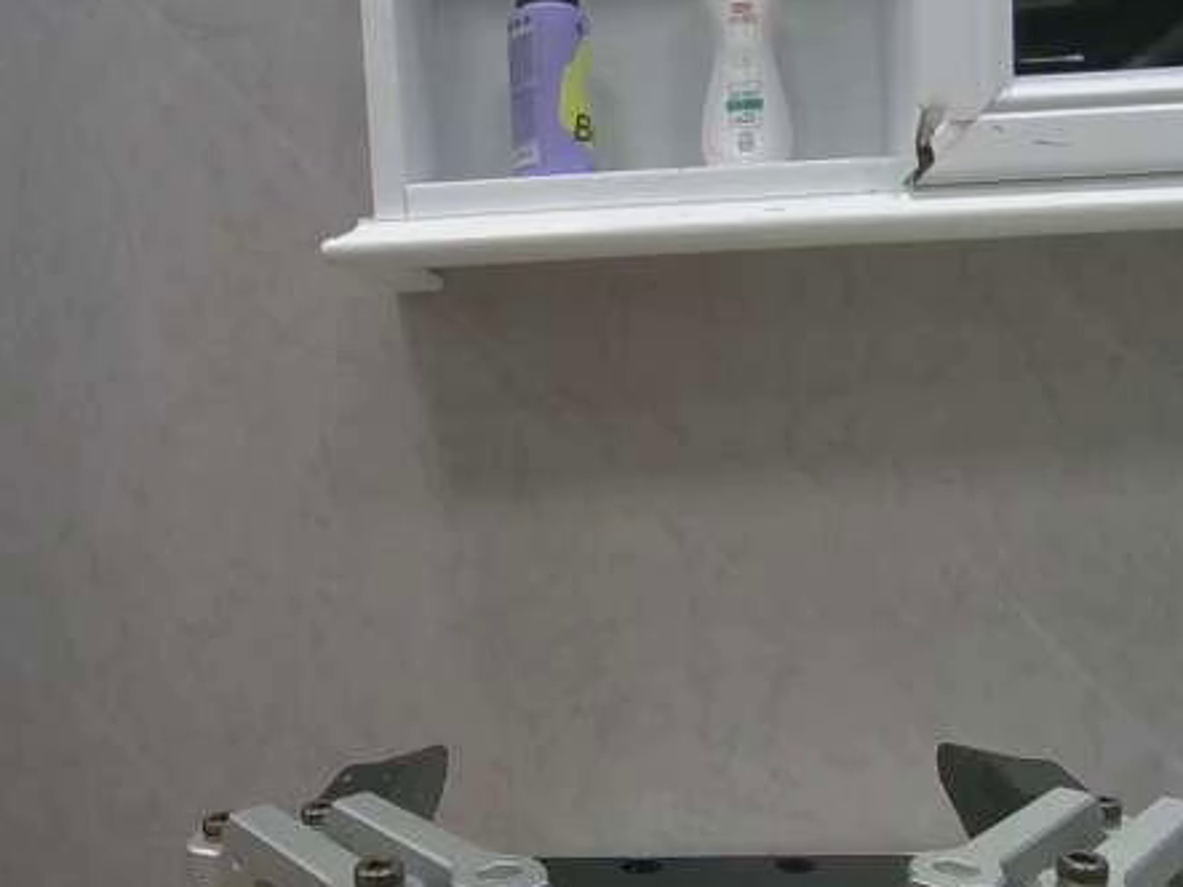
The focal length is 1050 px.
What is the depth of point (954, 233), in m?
0.53
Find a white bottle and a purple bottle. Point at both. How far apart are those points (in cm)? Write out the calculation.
White bottle: pixel (746, 124), depth ≈ 56.2 cm
Purple bottle: pixel (548, 28), depth ≈ 55.3 cm
Offset in the image plane ≈ 11.6 cm
Depth offset = 56.2 - 55.3 = 0.9 cm
Total distance = √(offset in the image plane² + depth offset²) = √(11.6² + 0.9²) = 11.6 cm
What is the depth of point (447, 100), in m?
0.64
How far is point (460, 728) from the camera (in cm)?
67.8
